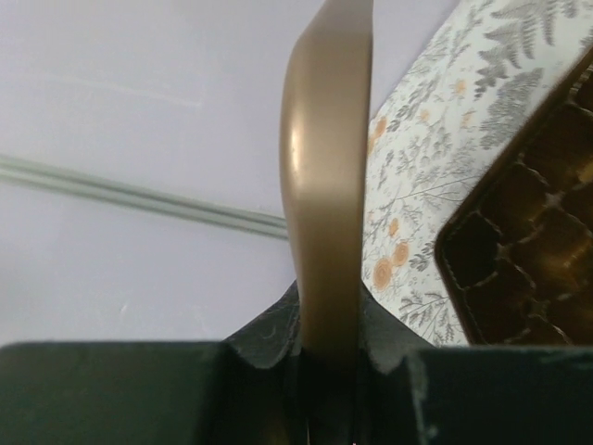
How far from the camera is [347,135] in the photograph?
0.060m

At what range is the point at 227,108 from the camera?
1.883 feet

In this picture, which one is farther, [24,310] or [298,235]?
[24,310]

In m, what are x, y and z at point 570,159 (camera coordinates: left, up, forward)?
(-0.154, 0.035, 0.208)

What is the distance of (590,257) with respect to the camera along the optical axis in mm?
188

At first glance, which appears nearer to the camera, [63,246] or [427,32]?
[427,32]

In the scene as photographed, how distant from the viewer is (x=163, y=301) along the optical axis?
64.8 centimetres

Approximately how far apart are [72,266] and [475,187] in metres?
0.592

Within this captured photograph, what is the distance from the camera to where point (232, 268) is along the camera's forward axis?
72.1cm

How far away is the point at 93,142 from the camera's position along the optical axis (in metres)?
0.629

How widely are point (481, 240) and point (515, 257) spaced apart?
30mm

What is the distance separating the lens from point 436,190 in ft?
1.285

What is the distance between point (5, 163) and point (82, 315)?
0.277 meters

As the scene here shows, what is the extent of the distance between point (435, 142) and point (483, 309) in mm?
224

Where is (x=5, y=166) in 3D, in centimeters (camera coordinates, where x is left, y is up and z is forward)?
(45.2, 8.7, 66.4)

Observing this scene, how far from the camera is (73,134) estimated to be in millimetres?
617

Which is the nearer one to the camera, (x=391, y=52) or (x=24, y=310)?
(x=391, y=52)
